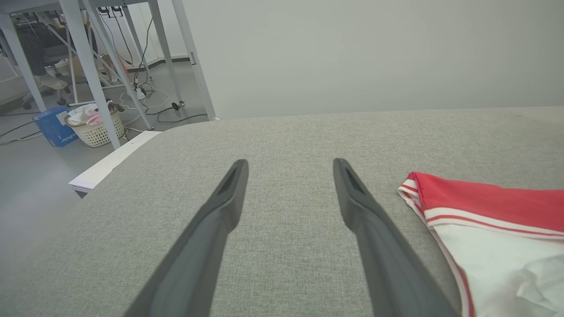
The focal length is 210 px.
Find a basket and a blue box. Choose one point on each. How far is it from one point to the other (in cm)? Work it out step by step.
Basket: at (93, 133), depth ≈ 116.1 cm
Blue box: at (59, 133), depth ≈ 127.8 cm
Gap in the image plane ≈ 33.8 cm
Depth gap = 127.8 - 116.1 = 11.7 cm
Total distance = √(gap in the image plane² + depth gap²) = √(33.8² + 11.7²) = 35.8 cm
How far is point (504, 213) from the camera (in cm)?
18.4
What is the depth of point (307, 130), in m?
0.373
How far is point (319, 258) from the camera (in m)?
0.191
